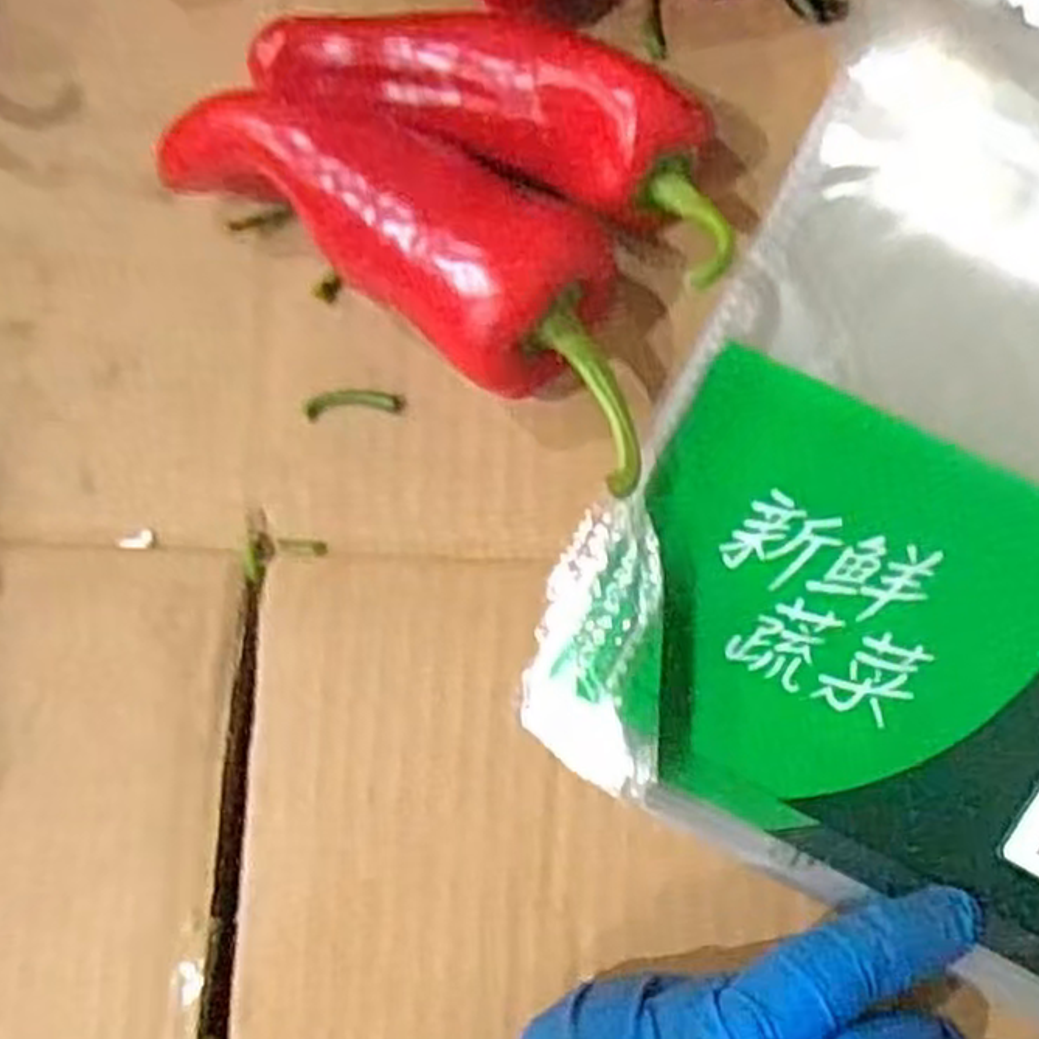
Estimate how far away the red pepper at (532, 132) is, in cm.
29.1
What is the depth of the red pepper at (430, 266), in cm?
28.6
